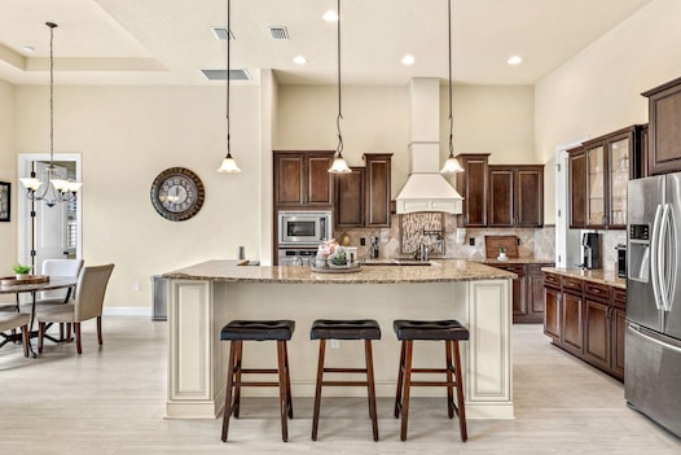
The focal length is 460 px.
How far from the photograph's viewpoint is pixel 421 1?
4.17m

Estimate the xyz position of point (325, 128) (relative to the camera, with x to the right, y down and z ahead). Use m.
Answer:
(-0.22, -1.48, 6.91)

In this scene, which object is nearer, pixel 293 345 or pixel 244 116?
pixel 293 345

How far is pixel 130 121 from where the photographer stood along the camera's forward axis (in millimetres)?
6939

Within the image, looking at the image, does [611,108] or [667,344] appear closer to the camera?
[667,344]

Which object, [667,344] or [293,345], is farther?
[293,345]

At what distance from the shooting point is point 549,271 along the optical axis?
199 inches

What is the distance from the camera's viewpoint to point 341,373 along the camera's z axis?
372cm

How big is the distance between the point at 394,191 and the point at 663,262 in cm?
426

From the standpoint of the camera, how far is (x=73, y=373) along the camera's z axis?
4406 millimetres

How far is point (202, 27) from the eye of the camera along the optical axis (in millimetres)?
4823

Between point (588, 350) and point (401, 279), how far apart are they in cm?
247

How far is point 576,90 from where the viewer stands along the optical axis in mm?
5626

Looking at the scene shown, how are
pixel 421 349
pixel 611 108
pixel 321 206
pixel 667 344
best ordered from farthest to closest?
pixel 321 206 > pixel 611 108 > pixel 421 349 > pixel 667 344

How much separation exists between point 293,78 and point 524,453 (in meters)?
5.45

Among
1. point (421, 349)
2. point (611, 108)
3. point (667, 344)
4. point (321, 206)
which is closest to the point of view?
point (667, 344)

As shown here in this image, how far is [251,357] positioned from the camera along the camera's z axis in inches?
146

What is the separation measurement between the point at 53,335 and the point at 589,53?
7498 mm

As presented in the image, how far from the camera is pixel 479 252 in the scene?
6864 millimetres

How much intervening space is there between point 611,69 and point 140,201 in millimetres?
6427

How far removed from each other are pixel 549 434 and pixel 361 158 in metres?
4.63

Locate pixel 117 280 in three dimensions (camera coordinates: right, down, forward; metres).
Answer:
(-3.33, 0.79, 6.99)

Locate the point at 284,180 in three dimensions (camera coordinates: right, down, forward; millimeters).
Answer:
(-769, -642, 6324)
